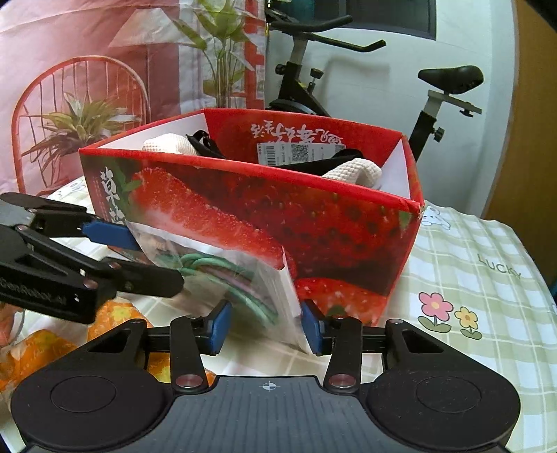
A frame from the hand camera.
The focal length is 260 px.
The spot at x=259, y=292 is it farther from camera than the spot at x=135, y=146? No.
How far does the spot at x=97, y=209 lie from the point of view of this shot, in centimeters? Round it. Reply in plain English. Relative to the camera, the spot at x=97, y=209 sits at a depth of 24 cm.
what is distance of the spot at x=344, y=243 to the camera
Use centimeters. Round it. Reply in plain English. The depth of the spot at x=344, y=243 is 13 cm.
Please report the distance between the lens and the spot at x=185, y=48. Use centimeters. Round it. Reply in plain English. In this image, the depth of the spot at x=185, y=48 is roughly 61 cm.
